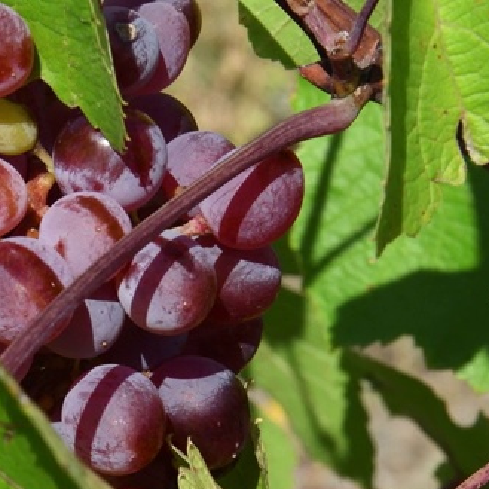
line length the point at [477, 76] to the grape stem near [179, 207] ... 65 millimeters.
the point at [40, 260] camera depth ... 279 millimeters.
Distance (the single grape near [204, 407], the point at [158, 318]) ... 18 millimeters.
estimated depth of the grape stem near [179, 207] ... 271 millimeters.
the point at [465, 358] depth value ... 421 millimeters.
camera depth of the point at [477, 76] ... 304 millimeters.
